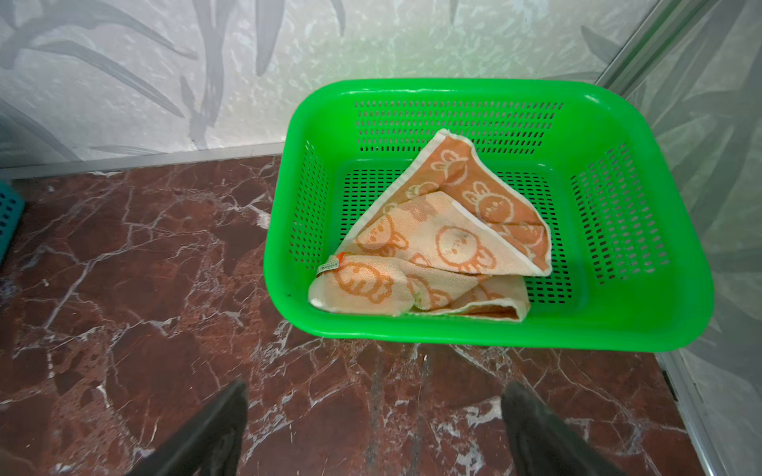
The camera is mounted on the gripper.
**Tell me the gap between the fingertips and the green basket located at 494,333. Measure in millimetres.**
Around 154 mm.

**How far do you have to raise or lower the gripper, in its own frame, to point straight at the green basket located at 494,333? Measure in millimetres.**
Down 70 mm.

